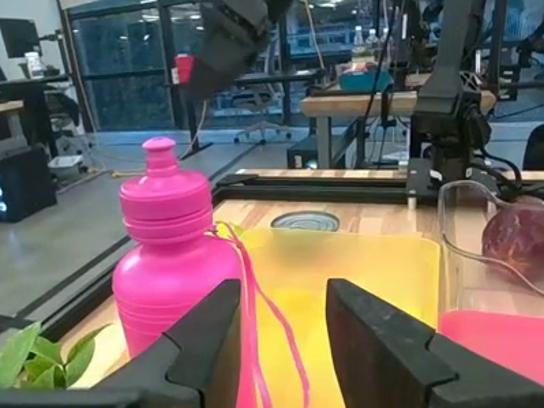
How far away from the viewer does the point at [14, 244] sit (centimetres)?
289.1 cm
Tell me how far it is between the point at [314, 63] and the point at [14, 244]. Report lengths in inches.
128.8 in
